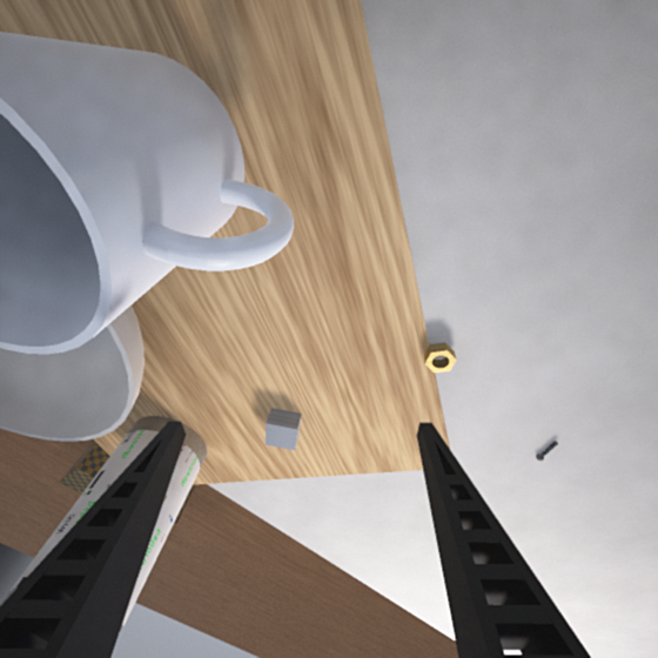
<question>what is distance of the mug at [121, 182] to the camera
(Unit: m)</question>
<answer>0.092 meters</answer>
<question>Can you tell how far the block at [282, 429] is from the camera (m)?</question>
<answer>0.259 meters</answer>
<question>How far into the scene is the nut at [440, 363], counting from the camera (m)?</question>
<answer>0.219 meters</answer>
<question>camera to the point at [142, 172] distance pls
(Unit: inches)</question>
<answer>3.9 inches</answer>
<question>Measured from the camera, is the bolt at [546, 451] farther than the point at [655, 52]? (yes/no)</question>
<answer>yes</answer>
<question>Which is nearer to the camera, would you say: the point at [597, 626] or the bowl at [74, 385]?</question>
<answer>the bowl at [74, 385]</answer>
